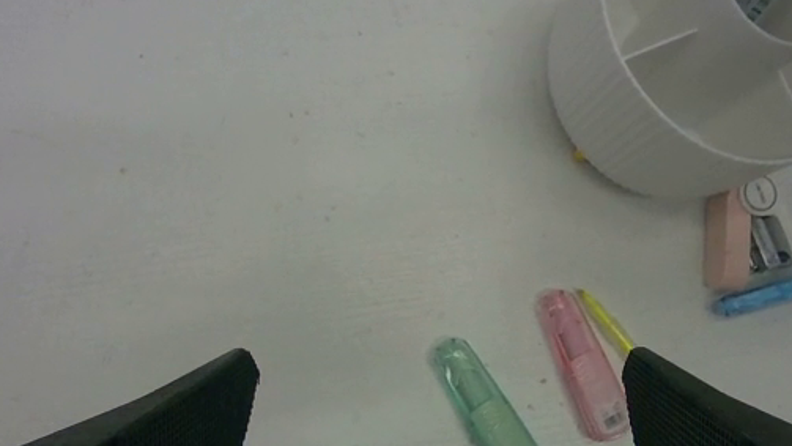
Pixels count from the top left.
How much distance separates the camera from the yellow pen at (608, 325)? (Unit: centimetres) 34.5 centimetres
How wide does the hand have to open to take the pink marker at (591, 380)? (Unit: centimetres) 2.6 centimetres
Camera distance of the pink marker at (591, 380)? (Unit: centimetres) 33.0 centimetres
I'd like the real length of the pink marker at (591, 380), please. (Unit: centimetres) 8.5 centimetres
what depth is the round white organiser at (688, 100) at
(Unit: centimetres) 31.4 centimetres
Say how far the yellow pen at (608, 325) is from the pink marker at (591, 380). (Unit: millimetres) 35 millimetres
